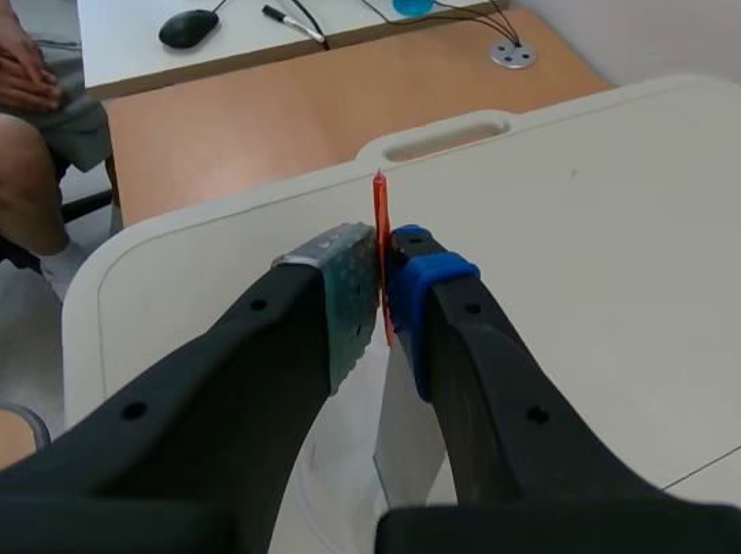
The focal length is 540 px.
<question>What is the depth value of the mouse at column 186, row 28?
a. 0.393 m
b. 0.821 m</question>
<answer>b.</answer>
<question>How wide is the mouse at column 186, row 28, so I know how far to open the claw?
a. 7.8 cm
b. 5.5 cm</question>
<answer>b.</answer>
